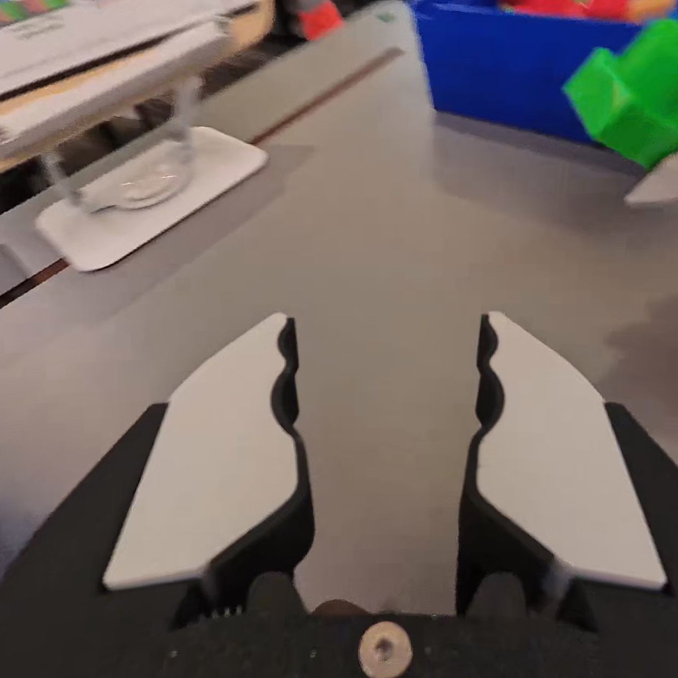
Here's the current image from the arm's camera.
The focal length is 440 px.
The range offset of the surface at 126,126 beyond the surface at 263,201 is 78.8 inches.
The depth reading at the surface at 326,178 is 17.8 inches.
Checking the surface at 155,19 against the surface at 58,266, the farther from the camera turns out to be the surface at 58,266.
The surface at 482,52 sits 15.4 inches from the camera.
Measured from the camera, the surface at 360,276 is 13.9 inches away.
